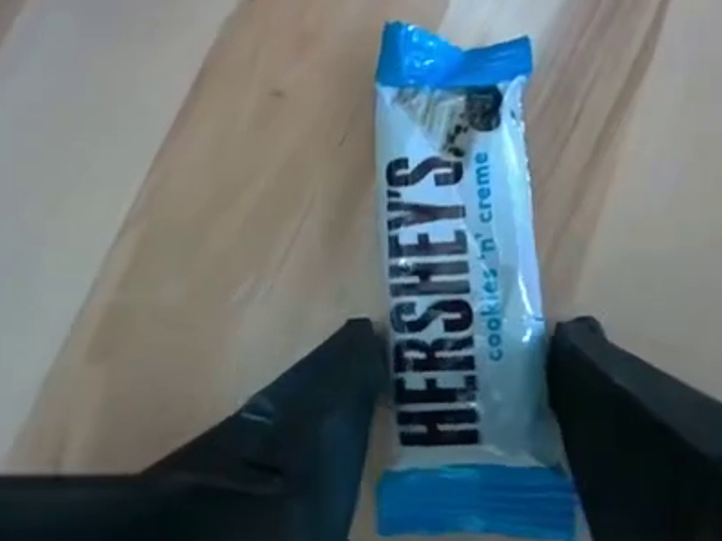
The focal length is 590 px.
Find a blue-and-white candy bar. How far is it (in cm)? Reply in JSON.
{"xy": [461, 275], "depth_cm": 9.2}
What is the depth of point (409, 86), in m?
0.10
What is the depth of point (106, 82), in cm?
10.9
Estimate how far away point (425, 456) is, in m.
0.09
